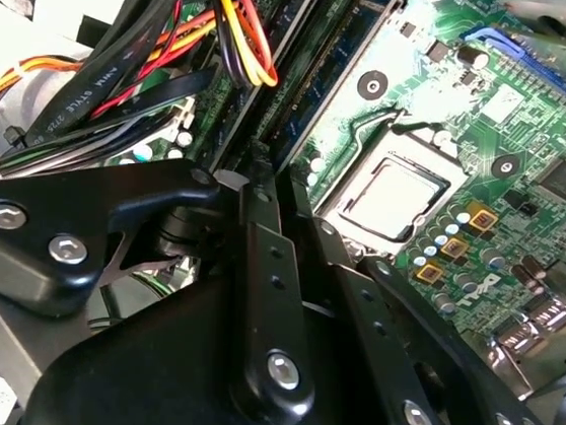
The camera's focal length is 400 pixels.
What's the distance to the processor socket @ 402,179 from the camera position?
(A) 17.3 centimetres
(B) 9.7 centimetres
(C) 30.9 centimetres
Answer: (A)
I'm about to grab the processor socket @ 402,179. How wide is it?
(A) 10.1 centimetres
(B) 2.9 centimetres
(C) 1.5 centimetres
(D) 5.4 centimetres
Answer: (D)
